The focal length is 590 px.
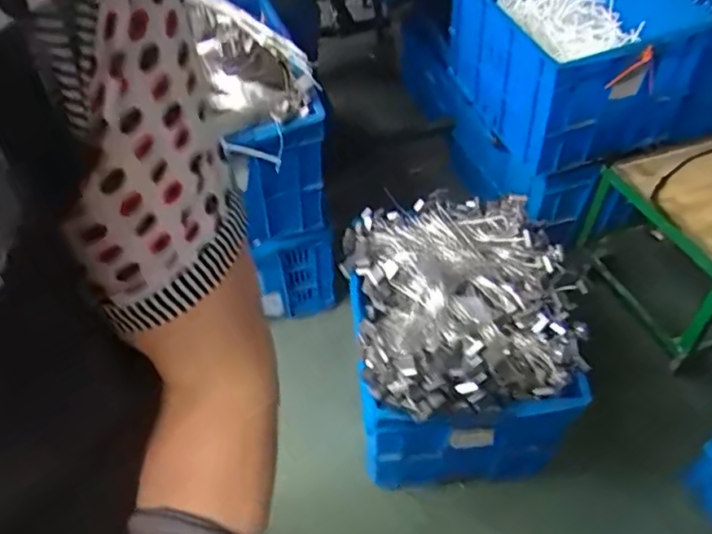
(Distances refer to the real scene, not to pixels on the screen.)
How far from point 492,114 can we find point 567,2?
1.192 ft

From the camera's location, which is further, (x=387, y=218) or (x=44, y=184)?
(x=387, y=218)

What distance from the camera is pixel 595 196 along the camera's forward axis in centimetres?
157.7

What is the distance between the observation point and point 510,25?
55.90 inches

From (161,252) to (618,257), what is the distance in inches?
58.81

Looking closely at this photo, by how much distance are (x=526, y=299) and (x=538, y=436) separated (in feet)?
0.97

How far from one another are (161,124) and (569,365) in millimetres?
1013

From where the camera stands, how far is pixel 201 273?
0.923 ft

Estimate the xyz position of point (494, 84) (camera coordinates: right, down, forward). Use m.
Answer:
(0.376, -0.496, 1.596)

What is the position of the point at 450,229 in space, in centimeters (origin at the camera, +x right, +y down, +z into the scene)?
(21.3, -8.5, 132.2)

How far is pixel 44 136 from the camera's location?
0.19 metres

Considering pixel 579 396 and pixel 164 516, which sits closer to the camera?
pixel 164 516

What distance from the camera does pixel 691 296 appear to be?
129.7 cm

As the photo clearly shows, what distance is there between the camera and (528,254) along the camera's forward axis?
1.24 m

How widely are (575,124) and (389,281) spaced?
577 mm

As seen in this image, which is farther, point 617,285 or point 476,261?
point 617,285

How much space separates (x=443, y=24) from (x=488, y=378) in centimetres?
162.6

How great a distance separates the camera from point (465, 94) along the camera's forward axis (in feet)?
6.03

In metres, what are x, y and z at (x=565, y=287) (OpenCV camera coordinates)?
(0.439, 0.043, 1.232)

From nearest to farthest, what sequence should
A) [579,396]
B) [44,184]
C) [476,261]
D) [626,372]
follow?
[44,184], [579,396], [476,261], [626,372]

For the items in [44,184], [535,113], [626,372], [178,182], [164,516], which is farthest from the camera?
[626,372]

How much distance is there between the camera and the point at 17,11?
17.5 cm

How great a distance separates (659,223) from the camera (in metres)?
1.32
